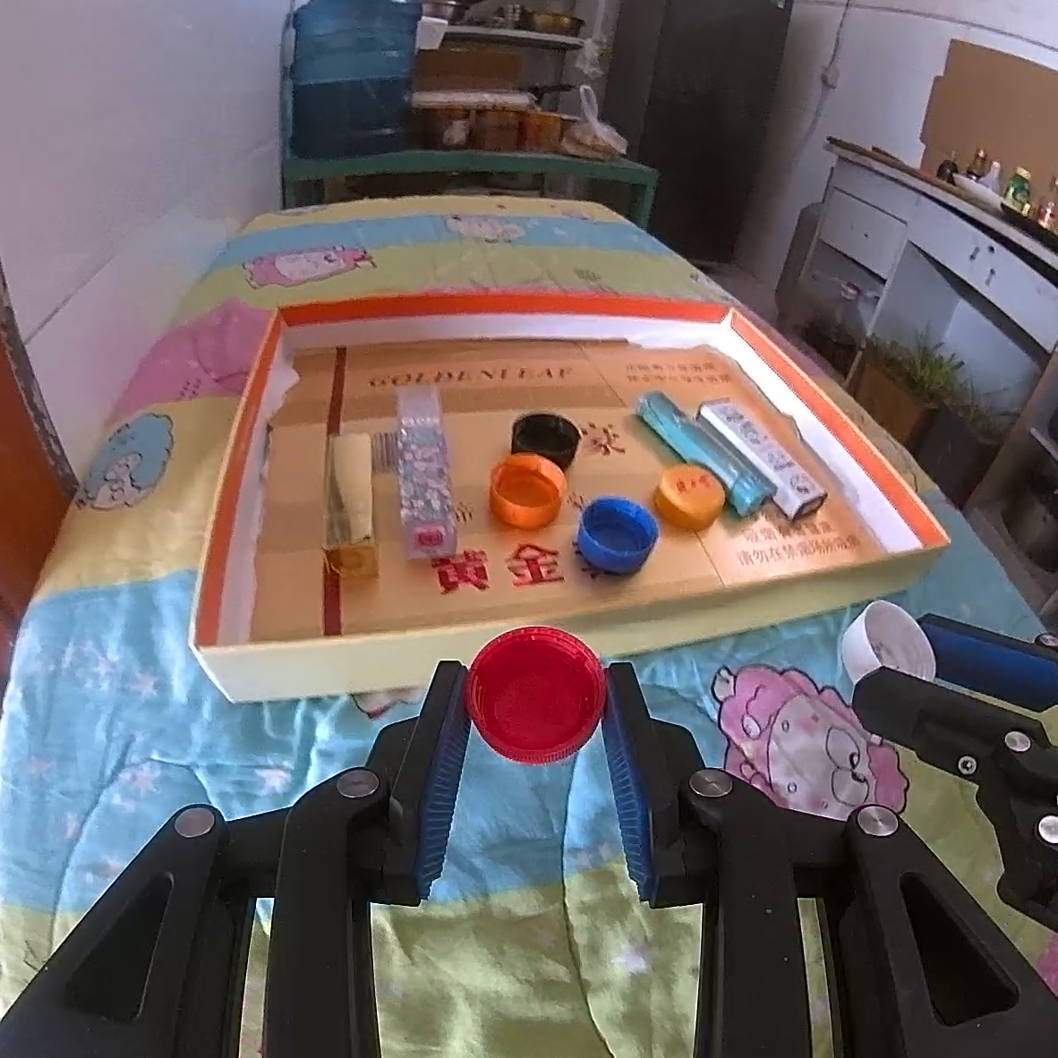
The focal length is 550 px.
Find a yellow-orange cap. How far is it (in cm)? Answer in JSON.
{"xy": [690, 497], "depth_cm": 22.9}
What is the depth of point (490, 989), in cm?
10.7
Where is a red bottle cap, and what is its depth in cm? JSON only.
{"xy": [534, 695], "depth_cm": 12.2}
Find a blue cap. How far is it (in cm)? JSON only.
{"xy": [617, 535], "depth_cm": 21.6}
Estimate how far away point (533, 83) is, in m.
1.776
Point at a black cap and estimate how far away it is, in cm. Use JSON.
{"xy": [544, 439], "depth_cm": 24.3}
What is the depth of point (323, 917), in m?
0.051
